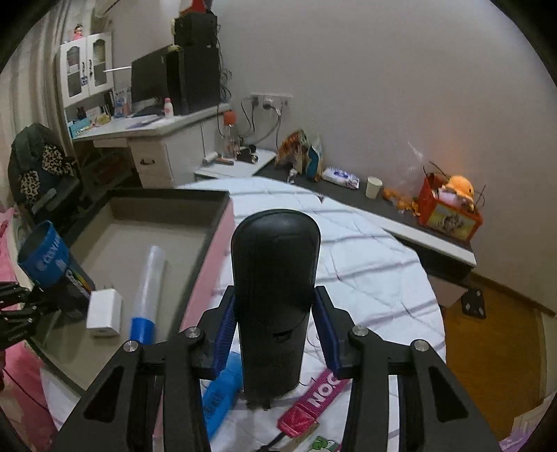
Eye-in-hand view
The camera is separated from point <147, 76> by 91.0 centimeters.
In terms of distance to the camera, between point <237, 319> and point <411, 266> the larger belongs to point <411, 266>.
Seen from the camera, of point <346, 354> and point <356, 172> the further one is point <356, 172>.
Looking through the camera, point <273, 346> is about 10.8 centimeters away.
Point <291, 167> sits 108.3 centimeters from the camera.
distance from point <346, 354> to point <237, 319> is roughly 6.2 centimeters
